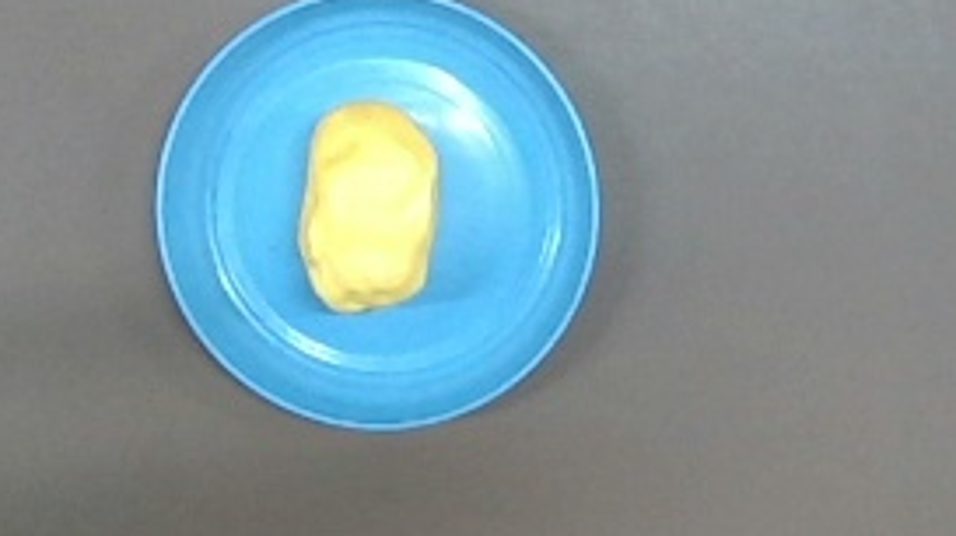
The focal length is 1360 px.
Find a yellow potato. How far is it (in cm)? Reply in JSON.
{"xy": [372, 162], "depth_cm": 57.3}
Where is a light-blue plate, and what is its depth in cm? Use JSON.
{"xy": [442, 355], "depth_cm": 62.0}
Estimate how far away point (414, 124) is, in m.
0.598
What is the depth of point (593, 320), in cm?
63.0
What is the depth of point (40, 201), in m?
0.624
